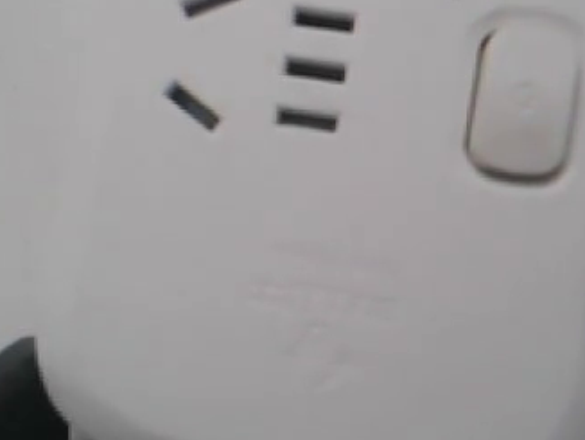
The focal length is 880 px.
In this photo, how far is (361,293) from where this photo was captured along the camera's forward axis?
10.3cm

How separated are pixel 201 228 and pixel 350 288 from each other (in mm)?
19

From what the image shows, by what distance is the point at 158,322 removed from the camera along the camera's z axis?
0.105 metres

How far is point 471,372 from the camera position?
0.101m

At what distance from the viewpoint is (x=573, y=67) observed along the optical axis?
103 millimetres

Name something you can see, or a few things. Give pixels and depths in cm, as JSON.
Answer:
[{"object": "power strip", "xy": [340, 259], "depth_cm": 10.4}]

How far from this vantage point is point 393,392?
0.101 meters

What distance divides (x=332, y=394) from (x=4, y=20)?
0.086 metres

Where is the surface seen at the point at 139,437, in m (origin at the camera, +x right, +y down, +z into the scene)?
(-0.018, 0.025, 0.104)

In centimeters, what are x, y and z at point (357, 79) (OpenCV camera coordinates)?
(0.8, -1.7, 10.5)

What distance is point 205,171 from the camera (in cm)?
10.6

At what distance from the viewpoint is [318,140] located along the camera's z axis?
0.345 ft

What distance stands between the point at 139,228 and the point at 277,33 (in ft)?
0.095

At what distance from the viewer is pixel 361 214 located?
0.104m
